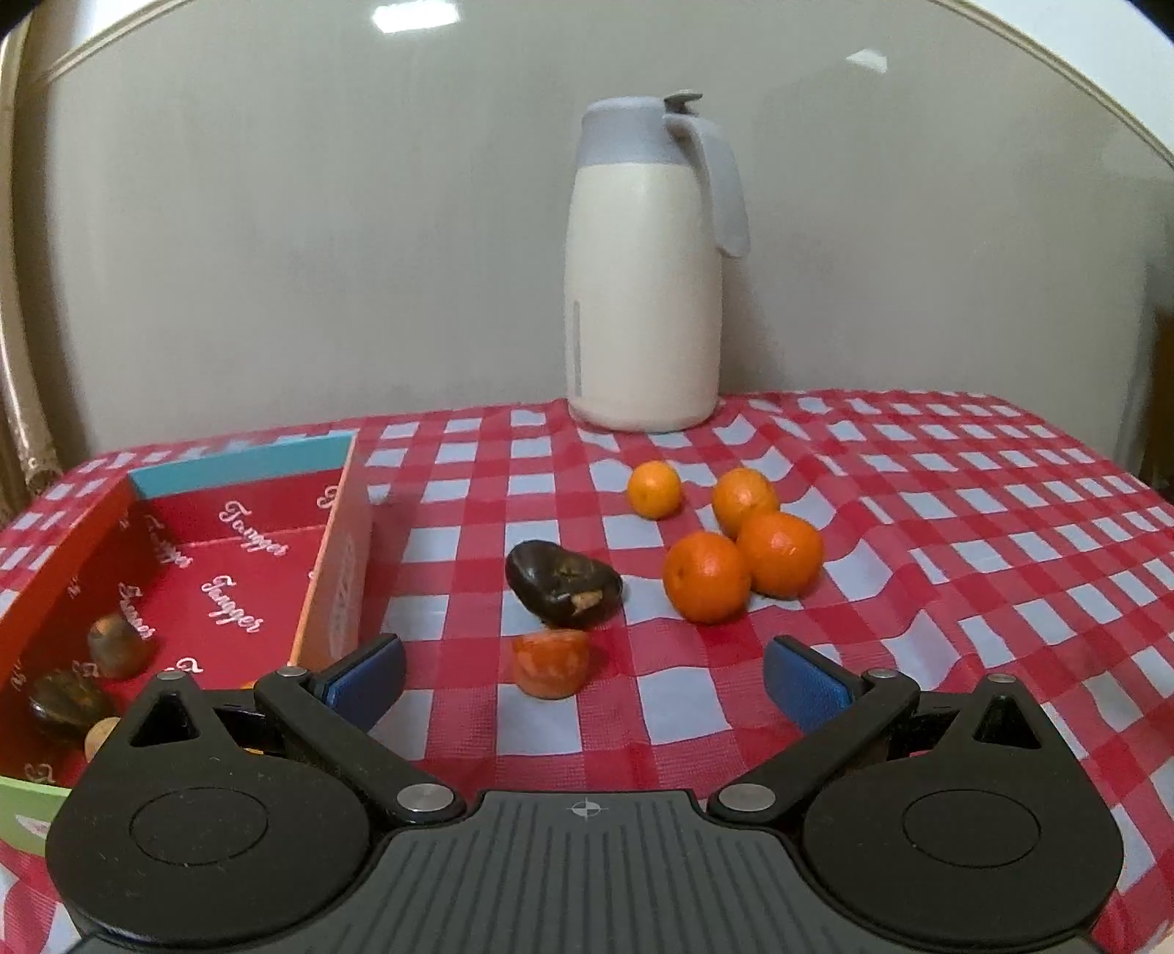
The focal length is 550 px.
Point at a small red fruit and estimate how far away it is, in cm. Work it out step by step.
Pixel: (552, 663)
Opposite edges: (509, 664), (591, 664)
Apparent size = 591 - 509 = 82 px
Actual size: about 3.0 cm
Depth = focal length * actual size / apparent size = 550 * 3.0 / 82 = 20.1 cm
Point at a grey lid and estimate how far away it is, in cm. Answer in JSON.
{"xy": [632, 135], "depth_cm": 32.9}
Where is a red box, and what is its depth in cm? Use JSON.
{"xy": [219, 579], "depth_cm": 25.9}
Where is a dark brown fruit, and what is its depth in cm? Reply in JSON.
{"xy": [561, 582], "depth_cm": 22.4}
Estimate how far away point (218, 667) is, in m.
0.201
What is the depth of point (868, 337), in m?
0.542
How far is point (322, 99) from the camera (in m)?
0.374
